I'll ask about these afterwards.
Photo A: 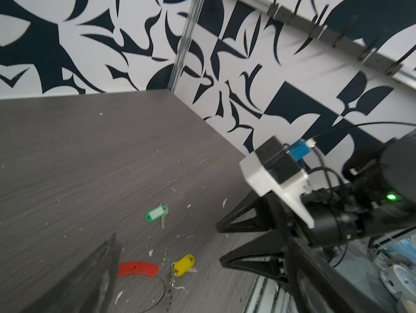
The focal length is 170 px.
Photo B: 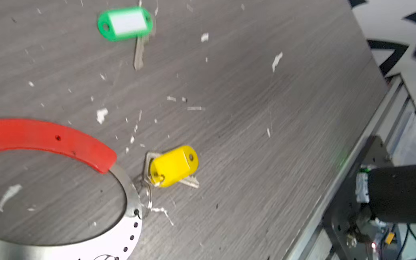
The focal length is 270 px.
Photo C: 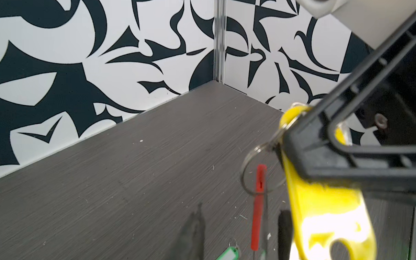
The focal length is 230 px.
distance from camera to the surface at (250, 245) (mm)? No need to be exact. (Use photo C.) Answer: 428 millimetres
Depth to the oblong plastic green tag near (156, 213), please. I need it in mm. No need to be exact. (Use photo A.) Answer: 389 millimetres
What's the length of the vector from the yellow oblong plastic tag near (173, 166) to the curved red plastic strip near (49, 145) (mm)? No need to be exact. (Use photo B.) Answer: 93 millimetres
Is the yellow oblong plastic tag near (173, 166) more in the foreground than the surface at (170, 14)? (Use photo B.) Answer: yes
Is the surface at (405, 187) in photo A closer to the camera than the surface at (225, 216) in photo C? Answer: yes
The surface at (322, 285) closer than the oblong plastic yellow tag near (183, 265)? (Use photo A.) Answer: yes
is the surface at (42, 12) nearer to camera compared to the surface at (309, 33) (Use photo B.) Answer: yes
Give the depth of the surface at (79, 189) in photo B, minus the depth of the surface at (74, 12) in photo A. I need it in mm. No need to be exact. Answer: -291 millimetres
